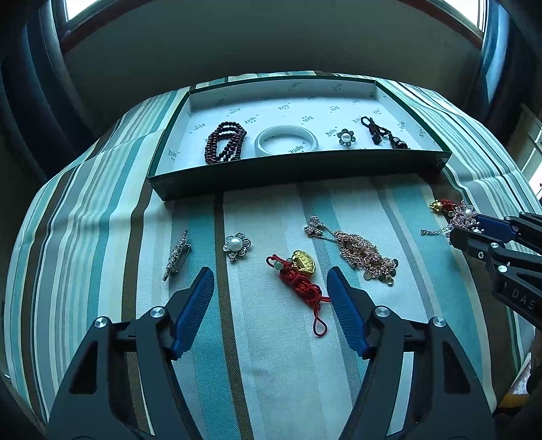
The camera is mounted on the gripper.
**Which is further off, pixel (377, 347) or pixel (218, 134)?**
pixel (218, 134)

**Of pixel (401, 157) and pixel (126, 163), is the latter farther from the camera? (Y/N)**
Y

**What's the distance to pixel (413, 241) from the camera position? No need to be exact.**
15cm

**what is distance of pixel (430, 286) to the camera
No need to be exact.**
13cm

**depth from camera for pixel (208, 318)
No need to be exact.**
13cm

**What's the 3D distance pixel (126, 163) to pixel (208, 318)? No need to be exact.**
25cm

